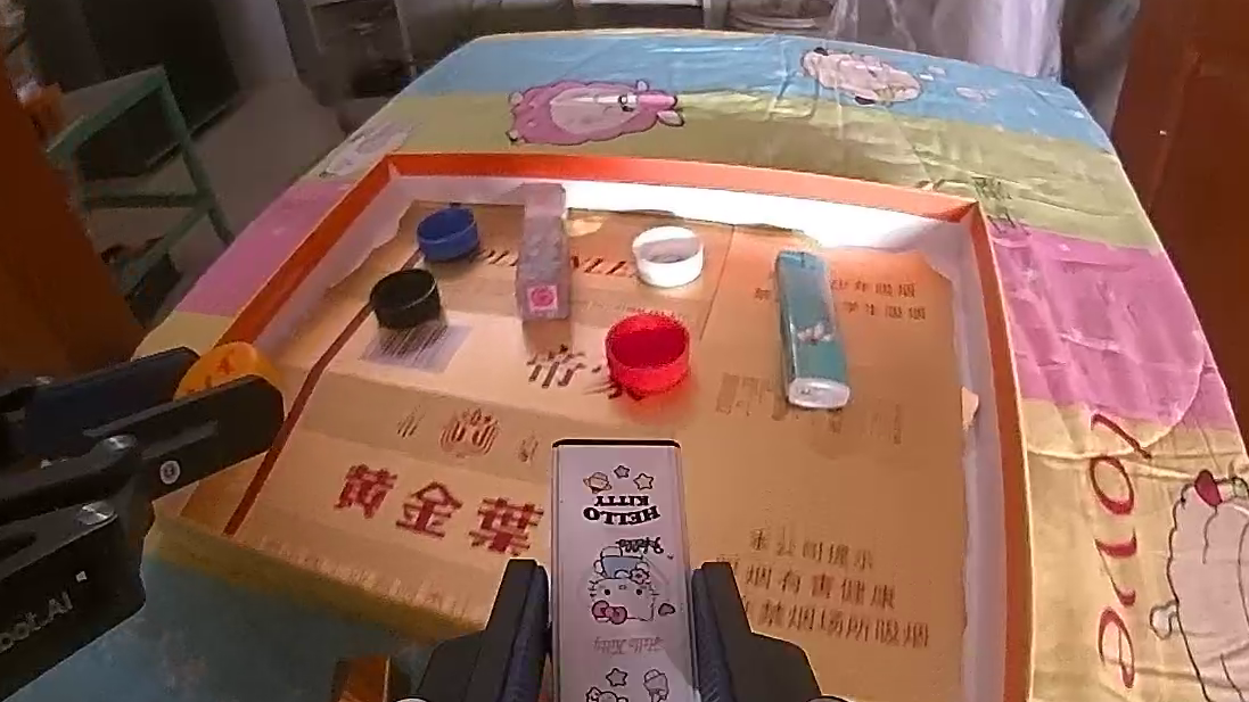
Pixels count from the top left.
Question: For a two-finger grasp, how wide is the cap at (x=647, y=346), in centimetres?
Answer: around 3.0 cm

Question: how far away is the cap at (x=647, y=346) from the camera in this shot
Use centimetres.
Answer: around 25.7 cm

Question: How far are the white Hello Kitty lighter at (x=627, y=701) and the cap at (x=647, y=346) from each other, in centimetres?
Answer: around 16.4 cm

